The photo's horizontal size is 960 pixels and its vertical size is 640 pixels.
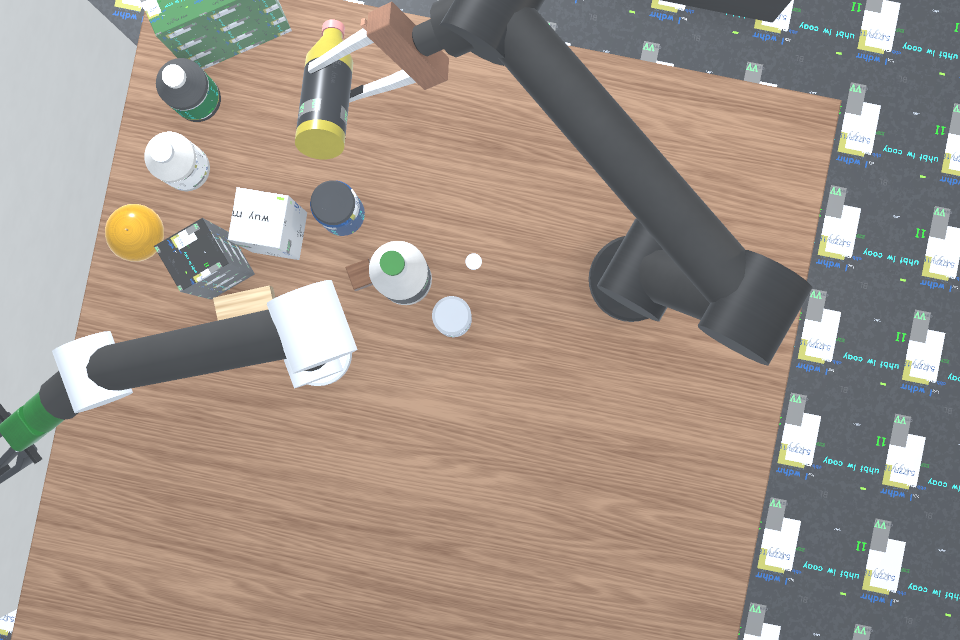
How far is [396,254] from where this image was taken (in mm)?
1586

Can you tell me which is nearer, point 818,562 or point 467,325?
point 467,325

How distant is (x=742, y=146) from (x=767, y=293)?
48.8 centimetres

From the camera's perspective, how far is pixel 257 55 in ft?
6.226

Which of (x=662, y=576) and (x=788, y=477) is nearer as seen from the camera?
(x=662, y=576)

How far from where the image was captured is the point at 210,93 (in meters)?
1.825

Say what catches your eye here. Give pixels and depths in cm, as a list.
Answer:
- bottle (325,99): 163.8 cm
- jar (337,207): 175.2 cm

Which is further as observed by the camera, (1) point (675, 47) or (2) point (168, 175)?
(1) point (675, 47)

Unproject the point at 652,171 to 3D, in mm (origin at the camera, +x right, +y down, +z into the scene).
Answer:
(199, -171, 1495)

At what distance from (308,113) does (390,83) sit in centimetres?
11.9

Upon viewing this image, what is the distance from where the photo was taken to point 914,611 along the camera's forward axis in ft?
8.628

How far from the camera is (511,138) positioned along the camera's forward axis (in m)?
1.894

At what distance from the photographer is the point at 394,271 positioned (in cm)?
158.5

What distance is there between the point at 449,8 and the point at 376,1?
1.172m

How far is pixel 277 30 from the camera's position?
6.127 feet

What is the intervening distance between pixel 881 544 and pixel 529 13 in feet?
5.156

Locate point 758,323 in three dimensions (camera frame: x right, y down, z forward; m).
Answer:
(0.314, 0.004, 1.463)

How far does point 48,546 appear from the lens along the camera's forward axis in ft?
6.142
